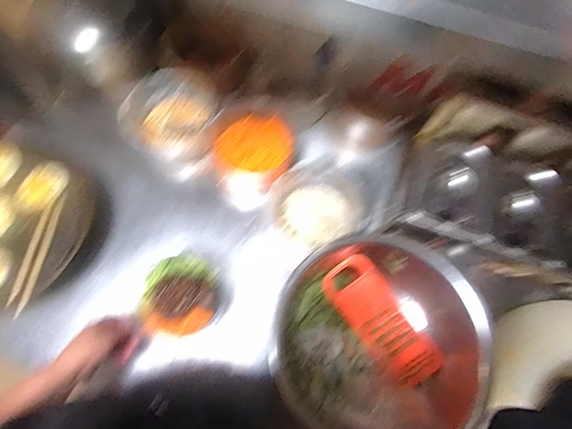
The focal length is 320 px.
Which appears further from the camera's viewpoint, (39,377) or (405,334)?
(405,334)

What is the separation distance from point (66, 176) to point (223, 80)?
0.373 m

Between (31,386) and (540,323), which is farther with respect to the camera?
(540,323)

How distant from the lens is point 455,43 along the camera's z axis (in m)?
0.659

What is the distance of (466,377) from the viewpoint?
552 millimetres

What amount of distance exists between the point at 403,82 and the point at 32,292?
82.7 cm

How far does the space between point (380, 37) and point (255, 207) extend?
452mm

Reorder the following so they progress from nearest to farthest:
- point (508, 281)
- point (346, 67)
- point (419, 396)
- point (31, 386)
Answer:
point (31, 386) < point (419, 396) < point (508, 281) < point (346, 67)

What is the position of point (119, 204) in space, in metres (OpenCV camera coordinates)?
(-0.341, -0.021, 0.664)

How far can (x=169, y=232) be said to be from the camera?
2.149ft

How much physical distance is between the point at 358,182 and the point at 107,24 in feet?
1.893

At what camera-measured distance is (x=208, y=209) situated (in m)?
0.675

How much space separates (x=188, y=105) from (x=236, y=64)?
0.456 feet

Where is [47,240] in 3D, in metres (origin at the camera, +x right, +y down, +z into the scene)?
(-0.406, 0.045, 0.551)

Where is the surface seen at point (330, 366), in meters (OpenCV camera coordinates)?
(0.081, 0.276, 0.586)

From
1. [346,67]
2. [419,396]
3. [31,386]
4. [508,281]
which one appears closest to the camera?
[31,386]

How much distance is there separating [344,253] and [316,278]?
70 millimetres

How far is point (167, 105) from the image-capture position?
713 mm

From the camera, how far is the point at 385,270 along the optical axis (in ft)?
1.980

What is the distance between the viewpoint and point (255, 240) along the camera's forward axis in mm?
664

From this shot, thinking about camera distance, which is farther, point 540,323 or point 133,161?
point 133,161

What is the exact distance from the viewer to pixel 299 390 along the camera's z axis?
1.714 feet

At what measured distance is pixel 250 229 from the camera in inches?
26.33
